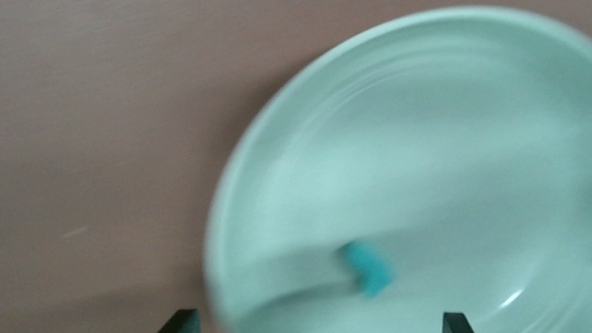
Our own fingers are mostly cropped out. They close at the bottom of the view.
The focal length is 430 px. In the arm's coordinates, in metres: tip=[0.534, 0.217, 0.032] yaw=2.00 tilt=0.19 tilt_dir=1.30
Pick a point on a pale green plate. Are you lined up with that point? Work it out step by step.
Pale green plate: pixel (477, 141)
Going straight down, the gripper lands at: (318, 282)
Offset right in the image ≈ 0.073 m
Offset up in the image ≈ 0.062 m
Image right, in the arm's axes = (cos(yaw), sin(yaw)) = (cos(2.00), sin(2.00)) = (-0.416, 0.909)
Image up, in the arm's axes = (-sin(yaw), cos(yaw)) = (-0.909, -0.416)
Move = offset right · image right + offset up · image up = 0.073 · (-0.416, 0.909) + 0.062 · (-0.909, -0.416) = (-0.087, 0.041) m
Target = tip + move = (0.534, 0.217) + (-0.087, 0.041) = (0.447, 0.258) m
Distance to move = √((-0.087)² + 0.041²) = 0.096 m
Lined up (within 0.02 m)? 0.096 ≥ 0.02, so no
